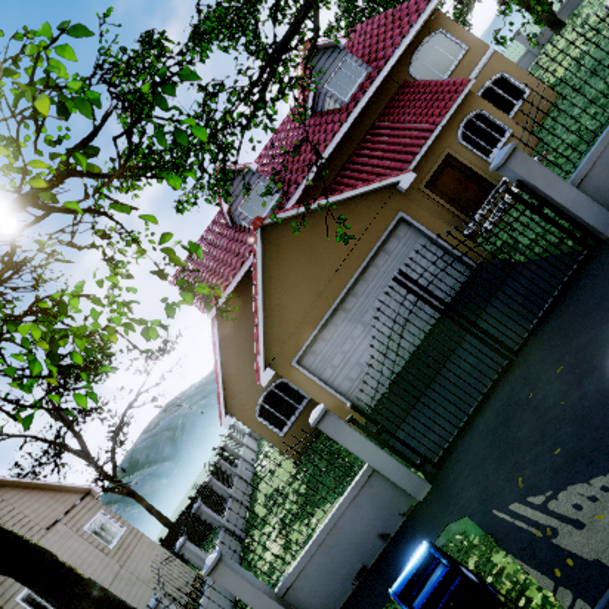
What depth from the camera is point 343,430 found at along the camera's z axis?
8.61 meters

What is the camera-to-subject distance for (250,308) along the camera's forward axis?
18990mm

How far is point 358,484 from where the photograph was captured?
8.69 m

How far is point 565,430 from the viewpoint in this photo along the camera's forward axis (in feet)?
22.0

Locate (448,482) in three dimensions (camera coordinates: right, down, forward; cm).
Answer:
(245, 311, 828)

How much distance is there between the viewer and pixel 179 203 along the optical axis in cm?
1249

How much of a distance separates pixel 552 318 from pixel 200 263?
1595 centimetres

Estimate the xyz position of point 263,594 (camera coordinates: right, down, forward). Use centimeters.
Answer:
(-77, 534, 834)

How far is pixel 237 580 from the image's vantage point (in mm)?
8326

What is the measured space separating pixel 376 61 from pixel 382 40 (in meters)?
1.33

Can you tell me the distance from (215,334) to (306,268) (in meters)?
6.83

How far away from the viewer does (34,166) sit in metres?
3.30

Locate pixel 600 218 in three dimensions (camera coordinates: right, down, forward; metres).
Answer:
(5.33, -1.54, 9.26)

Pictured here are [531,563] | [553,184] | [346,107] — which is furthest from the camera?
[346,107]

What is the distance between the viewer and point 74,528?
1735 centimetres

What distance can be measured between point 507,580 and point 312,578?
4033 millimetres

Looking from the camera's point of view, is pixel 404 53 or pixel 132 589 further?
pixel 404 53

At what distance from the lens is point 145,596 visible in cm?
1660

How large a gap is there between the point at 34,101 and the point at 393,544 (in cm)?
857

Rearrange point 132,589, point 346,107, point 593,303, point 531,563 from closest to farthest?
point 531,563 < point 593,303 < point 132,589 < point 346,107

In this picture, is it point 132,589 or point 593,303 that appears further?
point 132,589

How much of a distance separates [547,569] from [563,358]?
3.49 meters

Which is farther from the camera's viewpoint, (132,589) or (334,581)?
(132,589)
